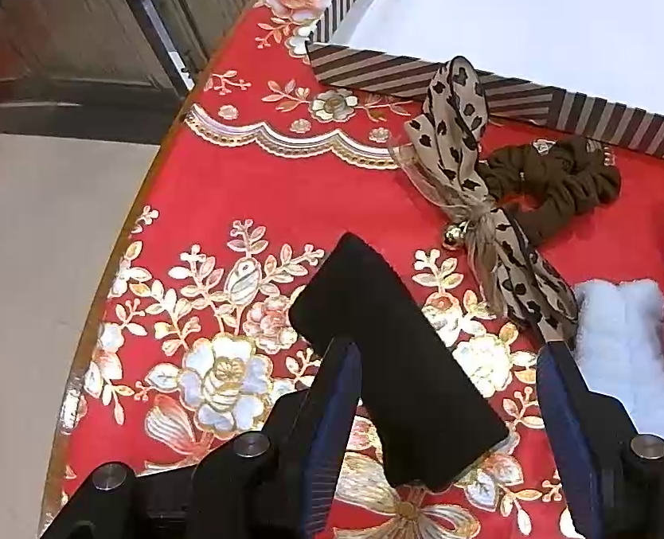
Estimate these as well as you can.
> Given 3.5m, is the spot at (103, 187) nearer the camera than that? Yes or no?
Yes.
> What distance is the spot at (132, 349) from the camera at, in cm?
25.3cm.
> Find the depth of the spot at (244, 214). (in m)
0.275m.
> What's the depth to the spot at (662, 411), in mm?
153mm.
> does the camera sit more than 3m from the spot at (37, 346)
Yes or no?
No.
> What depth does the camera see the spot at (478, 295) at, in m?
0.228m.
